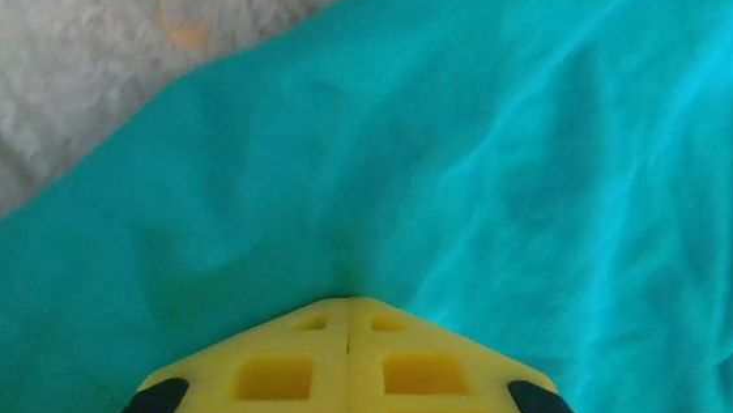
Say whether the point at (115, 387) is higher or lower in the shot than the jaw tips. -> lower
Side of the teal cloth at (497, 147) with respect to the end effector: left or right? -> right
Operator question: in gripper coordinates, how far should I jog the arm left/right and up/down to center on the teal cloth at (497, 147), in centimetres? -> right: 3.1 cm; up: 2.3 cm
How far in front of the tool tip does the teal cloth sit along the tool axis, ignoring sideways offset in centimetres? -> 2.8 cm
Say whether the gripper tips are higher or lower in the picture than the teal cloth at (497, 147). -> lower
